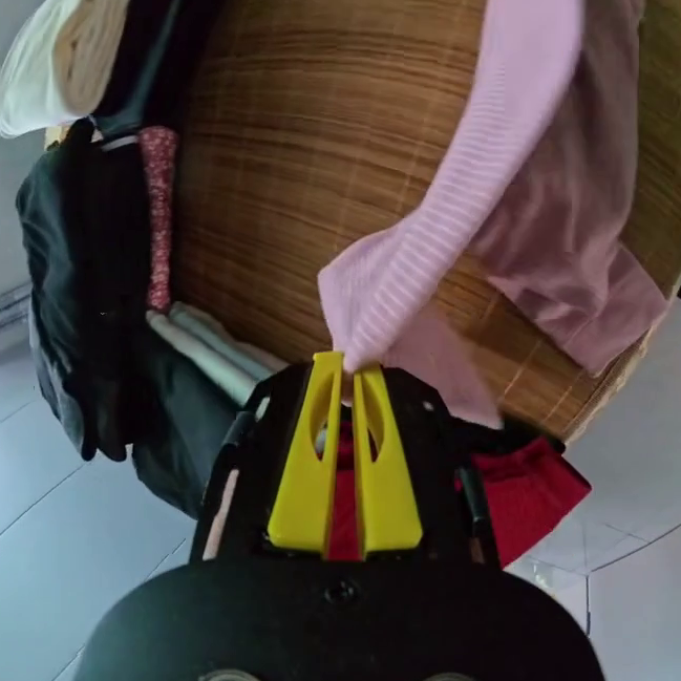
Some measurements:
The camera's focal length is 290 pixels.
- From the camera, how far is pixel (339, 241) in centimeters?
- about 41.3 cm
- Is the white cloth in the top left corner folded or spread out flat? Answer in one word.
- Folded
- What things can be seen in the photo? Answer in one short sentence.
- A black and yellow gripper, a pink garment, a wooden surface, and white, black, red and patterned cloths above a tiled floor.
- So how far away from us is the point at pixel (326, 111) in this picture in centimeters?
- about 33.6 cm
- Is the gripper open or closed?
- Closed on pink fabric
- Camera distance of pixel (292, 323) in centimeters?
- about 51.1 cm
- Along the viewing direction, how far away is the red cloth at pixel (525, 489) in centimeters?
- about 31.7 cm
